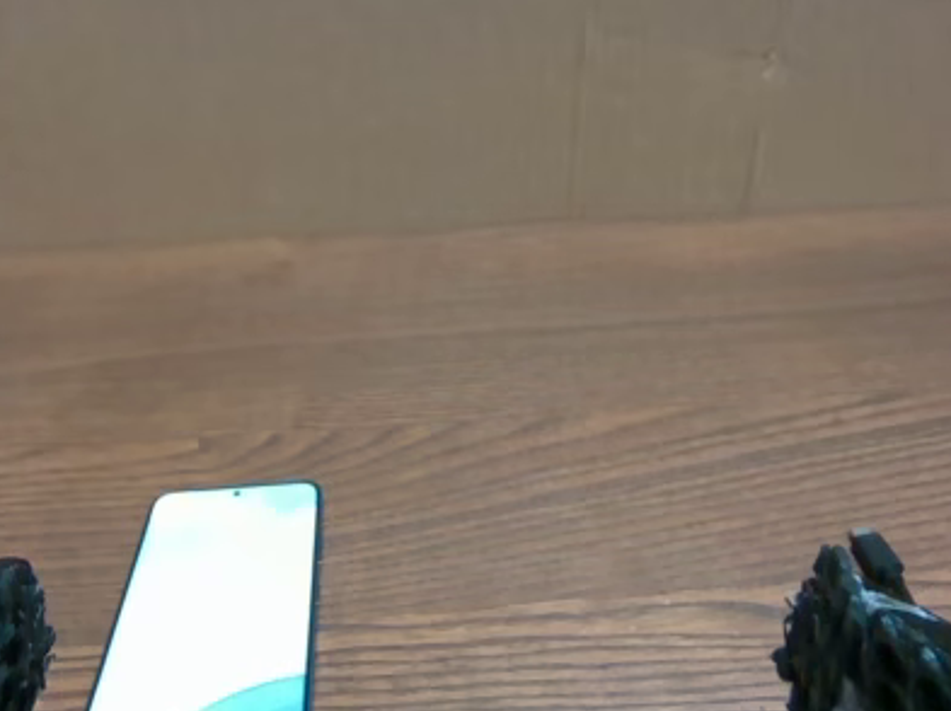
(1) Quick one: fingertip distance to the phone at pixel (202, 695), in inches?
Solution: 8.4 in
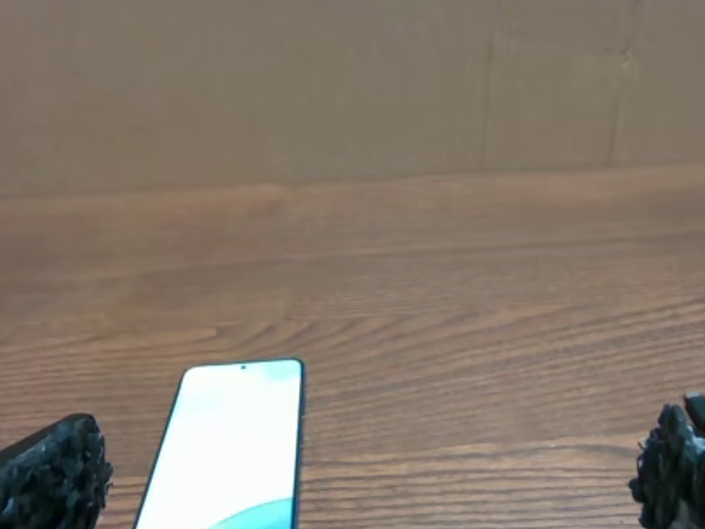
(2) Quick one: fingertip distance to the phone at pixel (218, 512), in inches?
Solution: 8.4 in
